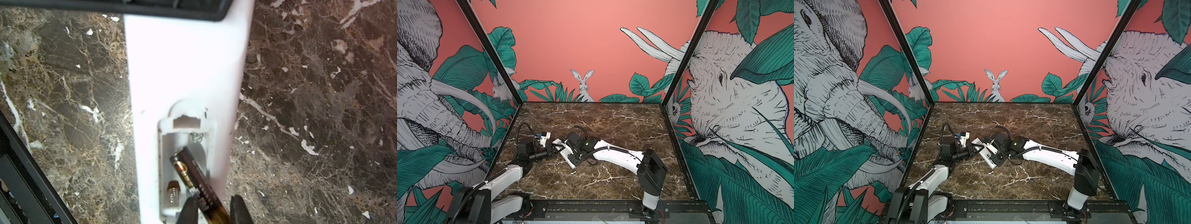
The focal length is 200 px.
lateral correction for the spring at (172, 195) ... left
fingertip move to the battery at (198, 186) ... left: 0.6 centimetres, up: 0.9 centimetres, forward: 0.4 centimetres
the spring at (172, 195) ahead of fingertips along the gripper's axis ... 1.6 centimetres
